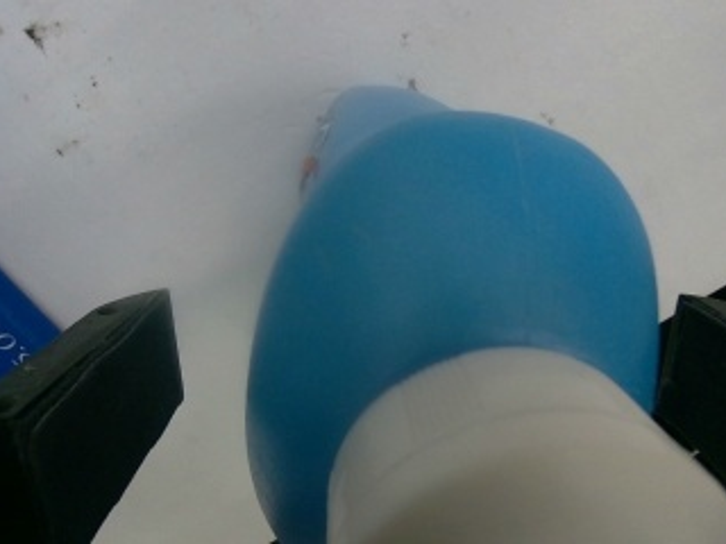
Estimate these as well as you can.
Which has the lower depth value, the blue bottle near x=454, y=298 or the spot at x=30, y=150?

blue bottle near x=454, y=298

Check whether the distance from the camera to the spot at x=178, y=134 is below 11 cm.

No.

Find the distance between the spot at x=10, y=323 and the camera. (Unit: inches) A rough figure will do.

8

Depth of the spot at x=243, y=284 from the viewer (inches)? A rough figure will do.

9

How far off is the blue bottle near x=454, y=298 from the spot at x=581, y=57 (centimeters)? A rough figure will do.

19

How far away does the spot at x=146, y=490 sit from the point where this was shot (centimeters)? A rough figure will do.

26

